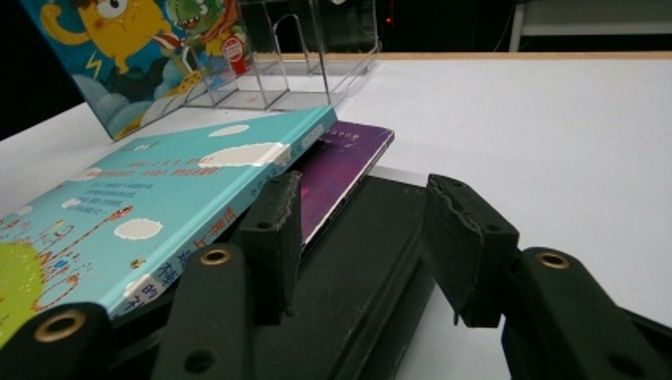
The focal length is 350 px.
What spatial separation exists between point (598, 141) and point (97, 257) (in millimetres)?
316

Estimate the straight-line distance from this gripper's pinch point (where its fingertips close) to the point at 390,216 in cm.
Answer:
5.9

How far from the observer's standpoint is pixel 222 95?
430mm

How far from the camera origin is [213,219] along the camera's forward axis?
14.1cm

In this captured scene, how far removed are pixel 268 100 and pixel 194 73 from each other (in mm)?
126

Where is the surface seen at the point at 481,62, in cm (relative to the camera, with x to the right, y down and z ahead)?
(16.5, -14.4, 38.8)

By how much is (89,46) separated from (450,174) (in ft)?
1.190

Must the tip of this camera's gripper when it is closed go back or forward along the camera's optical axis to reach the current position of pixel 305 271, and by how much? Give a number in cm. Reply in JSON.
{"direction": "forward", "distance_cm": 3.8}

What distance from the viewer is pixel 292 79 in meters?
0.440

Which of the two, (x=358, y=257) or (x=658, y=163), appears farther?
(x=658, y=163)

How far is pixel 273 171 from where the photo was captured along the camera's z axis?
167 mm

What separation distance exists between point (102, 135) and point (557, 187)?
46.5 centimetres

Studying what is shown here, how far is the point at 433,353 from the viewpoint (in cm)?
15.2

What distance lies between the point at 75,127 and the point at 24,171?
0.329ft

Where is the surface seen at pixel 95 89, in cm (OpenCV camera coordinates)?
(-24.7, -10.4, 35.2)

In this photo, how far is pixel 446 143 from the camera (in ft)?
0.904

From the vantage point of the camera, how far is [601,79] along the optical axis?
0.314 meters

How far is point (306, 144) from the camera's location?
0.186 meters

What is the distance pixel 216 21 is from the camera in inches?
16.59

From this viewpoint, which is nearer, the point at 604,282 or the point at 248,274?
the point at 248,274

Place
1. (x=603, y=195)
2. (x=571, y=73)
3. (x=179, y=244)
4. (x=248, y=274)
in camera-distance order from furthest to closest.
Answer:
(x=571, y=73) > (x=603, y=195) > (x=179, y=244) > (x=248, y=274)

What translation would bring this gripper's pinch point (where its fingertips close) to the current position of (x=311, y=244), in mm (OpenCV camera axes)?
(-20, 19, 46)

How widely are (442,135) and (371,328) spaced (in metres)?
0.201

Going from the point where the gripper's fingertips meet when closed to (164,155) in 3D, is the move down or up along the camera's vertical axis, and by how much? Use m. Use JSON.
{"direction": "up", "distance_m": 0.031}

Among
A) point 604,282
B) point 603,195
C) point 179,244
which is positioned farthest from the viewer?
point 603,195

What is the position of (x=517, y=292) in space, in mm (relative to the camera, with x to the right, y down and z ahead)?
(37, 21, 69)

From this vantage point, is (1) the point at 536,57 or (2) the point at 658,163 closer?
(2) the point at 658,163
